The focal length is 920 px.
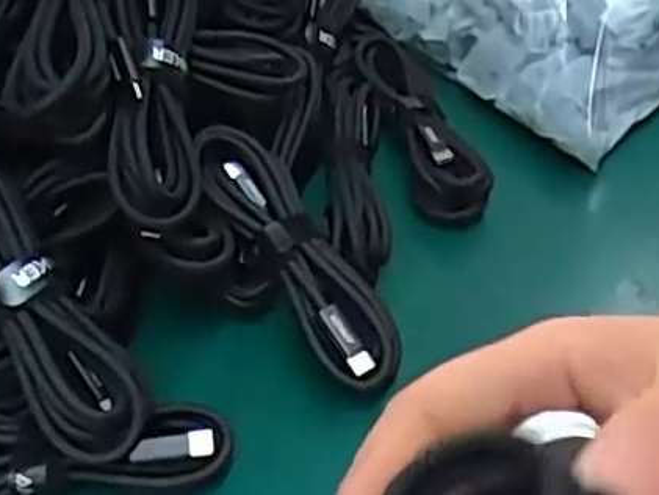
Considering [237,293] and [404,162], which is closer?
[237,293]

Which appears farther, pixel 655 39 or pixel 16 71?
pixel 655 39

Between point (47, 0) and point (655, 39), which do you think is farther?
point (655, 39)

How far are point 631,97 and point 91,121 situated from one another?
0.248 m

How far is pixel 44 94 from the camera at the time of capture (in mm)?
287

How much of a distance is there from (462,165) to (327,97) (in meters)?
0.071

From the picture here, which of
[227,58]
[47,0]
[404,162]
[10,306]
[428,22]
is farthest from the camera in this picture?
[428,22]

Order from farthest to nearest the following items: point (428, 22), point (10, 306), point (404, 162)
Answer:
point (428, 22)
point (404, 162)
point (10, 306)

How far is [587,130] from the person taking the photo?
0.395 metres

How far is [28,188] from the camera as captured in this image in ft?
1.004

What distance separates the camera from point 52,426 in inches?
11.01

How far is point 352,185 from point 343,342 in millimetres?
77

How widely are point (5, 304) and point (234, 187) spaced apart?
0.319 ft

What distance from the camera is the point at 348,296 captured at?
0.323 metres

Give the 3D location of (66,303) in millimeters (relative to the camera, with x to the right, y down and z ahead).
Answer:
(-84, 18, 289)

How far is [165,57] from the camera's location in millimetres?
322

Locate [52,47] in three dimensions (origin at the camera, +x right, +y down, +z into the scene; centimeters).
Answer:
(-9.1, -6.6, 29.8)

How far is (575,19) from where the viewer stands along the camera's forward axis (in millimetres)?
405

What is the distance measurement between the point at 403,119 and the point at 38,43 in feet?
0.556

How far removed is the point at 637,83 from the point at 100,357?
0.272m

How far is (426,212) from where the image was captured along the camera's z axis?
0.383 metres

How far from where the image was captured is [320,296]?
0.318m

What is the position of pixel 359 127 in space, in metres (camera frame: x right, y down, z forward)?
(0.013, -0.051, 0.393)
